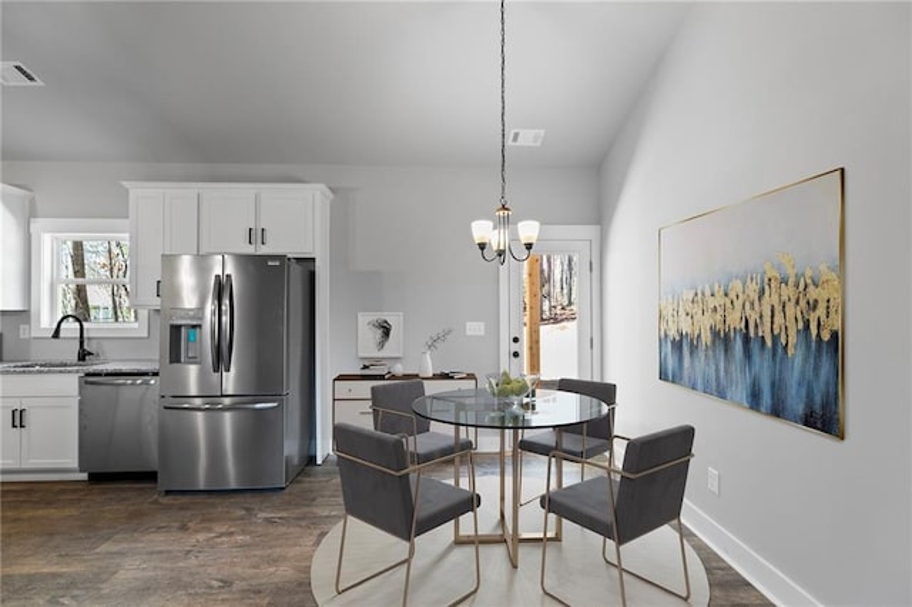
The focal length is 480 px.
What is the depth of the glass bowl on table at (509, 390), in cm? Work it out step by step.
Edges: (486, 385), (535, 392)
Real size ≈ 27.4 cm
Size in the image = √((535 − 486)² + (392 − 385)²) = 49 px
Distance from the camera = focal length × real size / size in the image = 480 × 27.4 / 49 = 268.4 cm
